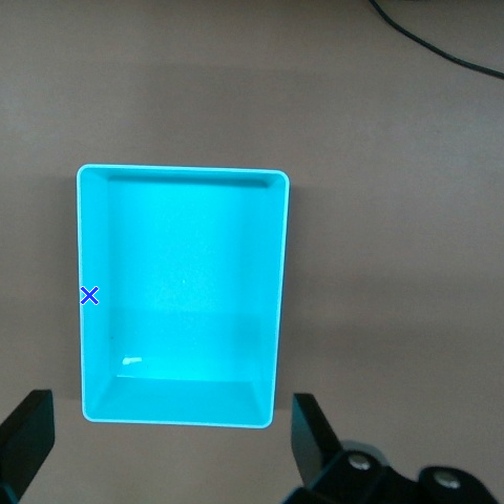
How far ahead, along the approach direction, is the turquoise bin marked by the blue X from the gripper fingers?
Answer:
approx. 342 millimeters
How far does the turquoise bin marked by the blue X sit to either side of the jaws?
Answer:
left 127 millimeters
